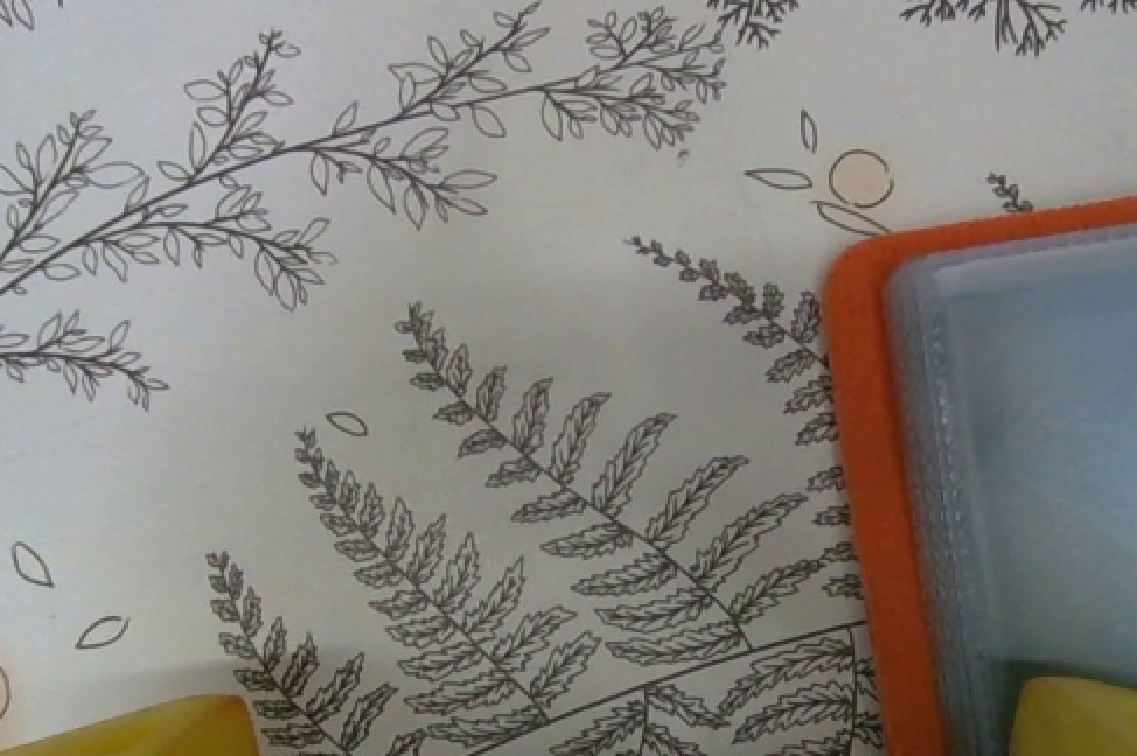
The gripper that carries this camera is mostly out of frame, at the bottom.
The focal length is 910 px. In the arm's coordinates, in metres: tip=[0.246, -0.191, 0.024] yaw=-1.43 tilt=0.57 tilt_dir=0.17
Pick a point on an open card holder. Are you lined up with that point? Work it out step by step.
Open card holder: at (876, 540)
Going straight down, the gripper lands at: (634, 709)
Error right in the picture: about 0.028 m
Error up in the picture: about 0.019 m
Picture right, in the arm's axes = (cos(yaw), sin(yaw)) = (cos(-1.43), sin(-1.43)) = (0.140, -0.990)
Picture up, in the arm's axes = (-sin(yaw), cos(yaw)) = (0.990, 0.140)
Move = error right * picture right + error up * picture up = 0.028 * (0.140, -0.990) + 0.019 * (0.990, 0.140) = (0.023, -0.025) m
Goal = tip + move = (0.246, -0.191) + (0.023, -0.025) = (0.269, -0.216) m
Distance to move = sqrt(0.023^2 + (-0.025)^2) = 0.034 m
Lined up (within 0.02 m)? 0.034 >= 0.02, so no
